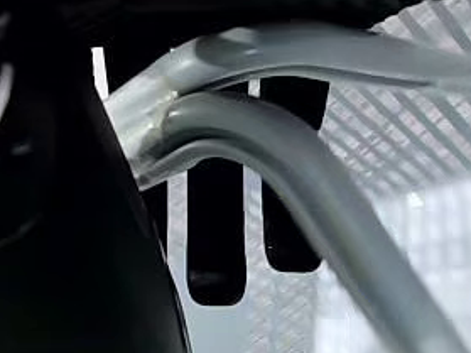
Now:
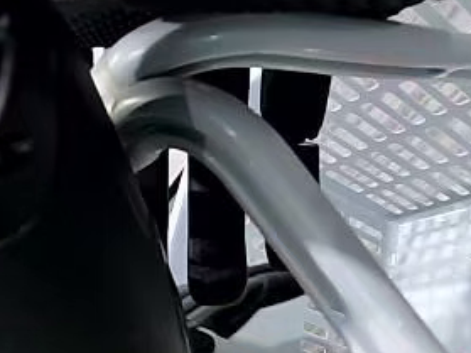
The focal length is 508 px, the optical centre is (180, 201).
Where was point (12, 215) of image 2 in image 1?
on the gripper
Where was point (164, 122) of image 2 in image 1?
moved
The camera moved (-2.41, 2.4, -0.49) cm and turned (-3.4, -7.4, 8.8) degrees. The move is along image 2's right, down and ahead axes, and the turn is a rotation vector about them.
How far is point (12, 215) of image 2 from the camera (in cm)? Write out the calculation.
Same point in image 1: it moves with the camera, so can't triangulate
Estimated depth ~ 5.6 cm
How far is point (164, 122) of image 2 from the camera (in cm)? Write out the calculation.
Same point in image 1: it moved, so can't triangulate
Estimated depth ~ 8.2 cm
